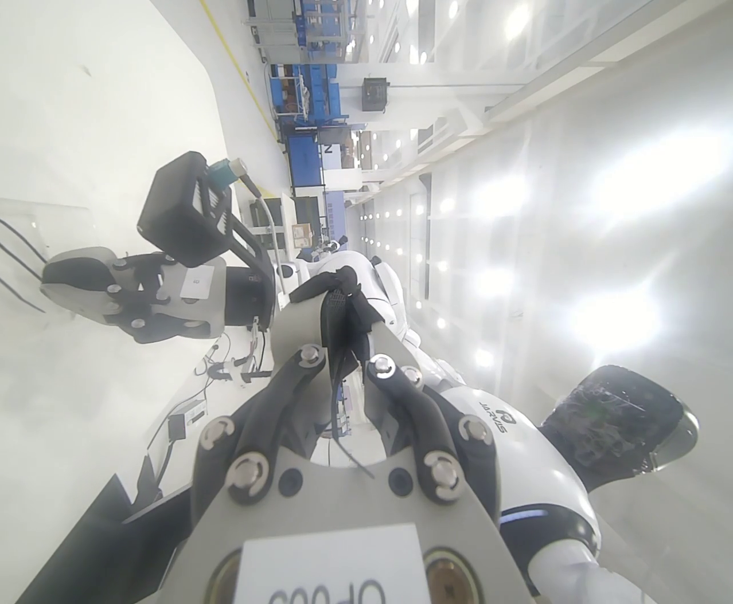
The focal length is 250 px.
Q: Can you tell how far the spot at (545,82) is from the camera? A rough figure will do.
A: 3.8 m
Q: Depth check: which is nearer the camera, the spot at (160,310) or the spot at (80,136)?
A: the spot at (160,310)
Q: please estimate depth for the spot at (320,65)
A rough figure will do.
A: 4.4 m
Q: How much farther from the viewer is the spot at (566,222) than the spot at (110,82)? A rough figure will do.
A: 3.5 m
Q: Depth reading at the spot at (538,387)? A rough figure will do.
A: 4.2 m
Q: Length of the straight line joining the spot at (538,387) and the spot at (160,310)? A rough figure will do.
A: 5.1 m
